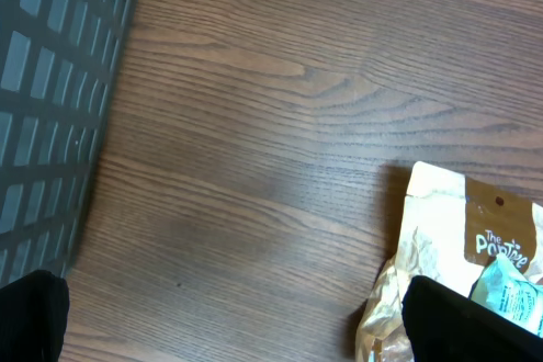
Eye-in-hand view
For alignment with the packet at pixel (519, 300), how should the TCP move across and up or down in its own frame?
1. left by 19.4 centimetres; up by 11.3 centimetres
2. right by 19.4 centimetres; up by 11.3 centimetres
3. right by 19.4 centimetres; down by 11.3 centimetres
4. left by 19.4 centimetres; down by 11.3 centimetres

3

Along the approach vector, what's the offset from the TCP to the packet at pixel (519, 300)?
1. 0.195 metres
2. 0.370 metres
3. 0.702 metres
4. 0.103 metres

4

